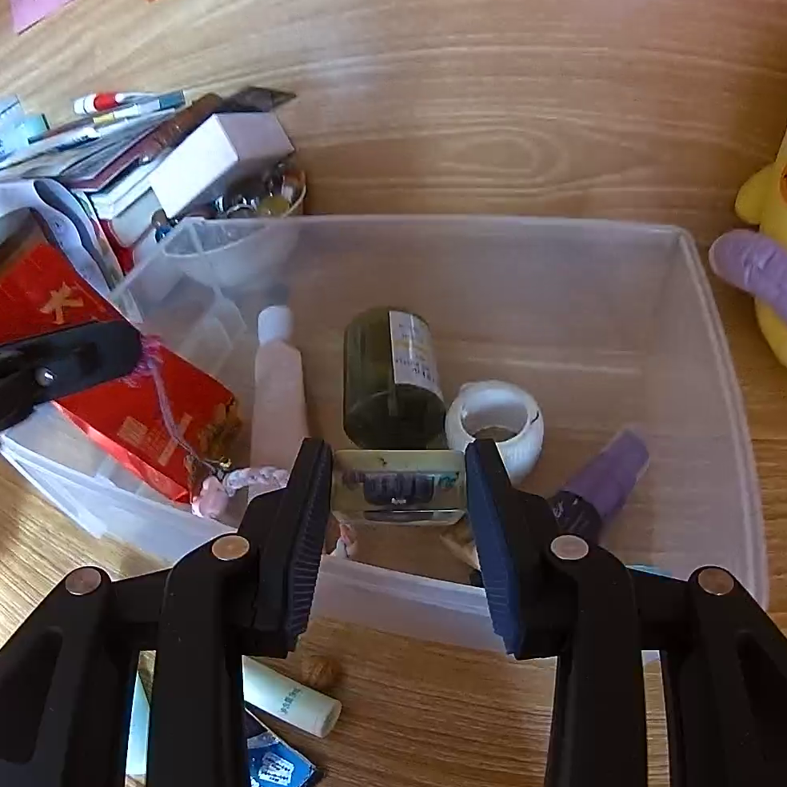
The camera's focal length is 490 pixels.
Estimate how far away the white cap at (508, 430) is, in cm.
19.4
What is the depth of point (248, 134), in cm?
28.0
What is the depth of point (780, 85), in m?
0.195
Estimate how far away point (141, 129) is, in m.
0.277
